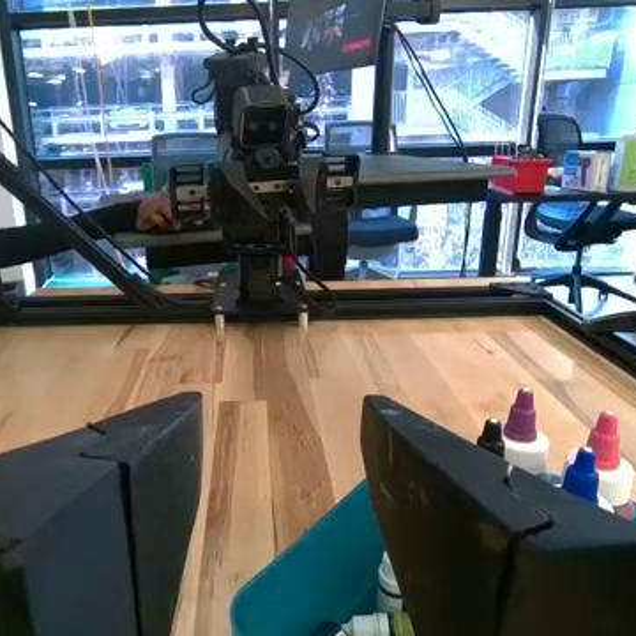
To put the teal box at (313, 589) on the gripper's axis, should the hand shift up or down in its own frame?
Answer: Down
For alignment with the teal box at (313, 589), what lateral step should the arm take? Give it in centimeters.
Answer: Right: 2.6 centimeters
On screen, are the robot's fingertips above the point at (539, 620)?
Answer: Yes
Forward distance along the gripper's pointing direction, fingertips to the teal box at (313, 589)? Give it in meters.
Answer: Approx. 0.114 meters
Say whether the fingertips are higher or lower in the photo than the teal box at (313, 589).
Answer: Higher
